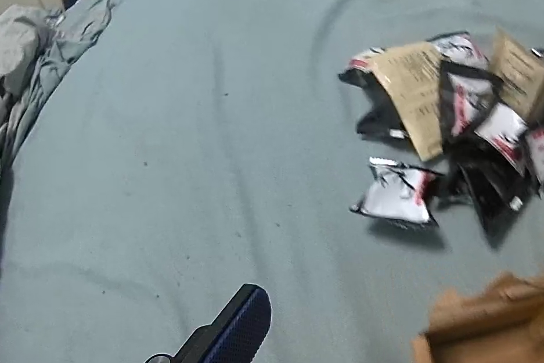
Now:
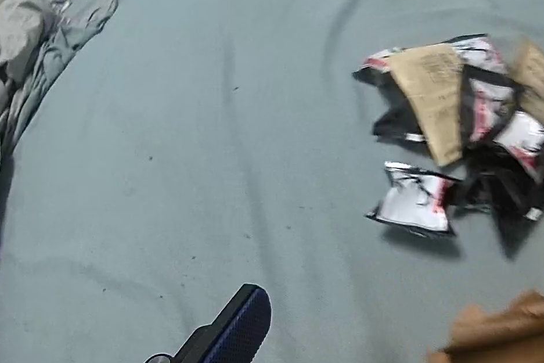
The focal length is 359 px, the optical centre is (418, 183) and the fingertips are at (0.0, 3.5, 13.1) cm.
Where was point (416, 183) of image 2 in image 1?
[399, 177]
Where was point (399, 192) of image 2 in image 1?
[382, 186]
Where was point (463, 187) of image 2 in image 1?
[445, 179]
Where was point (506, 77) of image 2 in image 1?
[486, 72]
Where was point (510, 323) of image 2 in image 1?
[487, 306]
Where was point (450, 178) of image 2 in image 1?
[433, 172]
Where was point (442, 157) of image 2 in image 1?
[424, 151]
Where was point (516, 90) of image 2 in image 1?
[495, 84]
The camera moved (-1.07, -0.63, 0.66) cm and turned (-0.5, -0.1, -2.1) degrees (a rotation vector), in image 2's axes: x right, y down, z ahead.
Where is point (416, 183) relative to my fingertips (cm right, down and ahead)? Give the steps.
In image 1: (399, 177)
Lens distortion: small
Without the rotation = (399, 177) rotated by (0.5, 0.1, 2.1) degrees = (400, 173)
Parallax in x = 400 - 416 = -16 px
Pixels from centre = 400 - 418 = -18 px
Depth = (focal length * move right - pixels from centre * move ahead) / parallax = (359 * (-1.07) - (-18) * 0.66) / (-16) = (-384.13 - (-11.88)) / (-16) = -372.25 / (-16) = 23.3 cm
Right of the camera = (x - centre x) * depth / focal length = (416 - 418) * 23.3 / 359 = -0.1 cm
Down from the camera = (y - centre y) * depth / focal length = (183 - 183) * 23.3 / 359 = 0.0 cm
Offset = (right, down, depth) - fingertips = (-0.1, 0.0, 23.3) - (0.0, 3.5, 13.1) = (-0.1, -3.5, 10.2) cm
Would closing now pinch that exact spot? no
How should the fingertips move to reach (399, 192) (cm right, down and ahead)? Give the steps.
In image 1: (382, 186)
Lens distortion: small
Without the rotation = (382, 186) rotated by (0.5, 0.1, 2.1) degrees = (383, 182)
Parallax in x = 383 - 399 = -16 px
Pixels from centre = 383 - 418 = -35 px
Depth = (focal length * move right - pixels from centre * move ahead) / parallax = (359 * (-1.07) - (-35) * 0.66) / (-16) = (-384.13 - (-23.1)) / (-16) = -361.03 / (-16) = 22.6 cm
Right of the camera = (x - centre x) * depth / focal length = (399 - 418) * 22.6 / 359 = -1.2 cm
Down from the camera = (y - centre y) * depth / focal length = (192 - 183) * 22.6 / 359 = 0.6 cm
Offset = (right, down, depth) - fingertips = (-1.2, 0.6, 22.6) - (0.0, 3.5, 13.1) = (-1.2, -2.9, 9.5) cm
Would closing now pinch that exact spot? no
